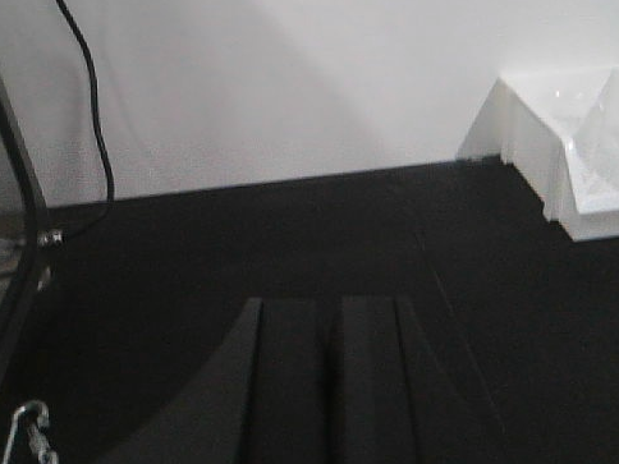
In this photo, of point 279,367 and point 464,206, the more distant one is point 464,206.
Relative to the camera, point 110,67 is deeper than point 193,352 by 138 millimetres.
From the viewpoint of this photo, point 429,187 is 772 millimetres away.
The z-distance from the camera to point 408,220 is 717 millimetres.
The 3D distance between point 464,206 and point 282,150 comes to 237 millimetres.
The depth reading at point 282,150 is 795 millimetres.
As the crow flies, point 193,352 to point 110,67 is 348 millimetres.
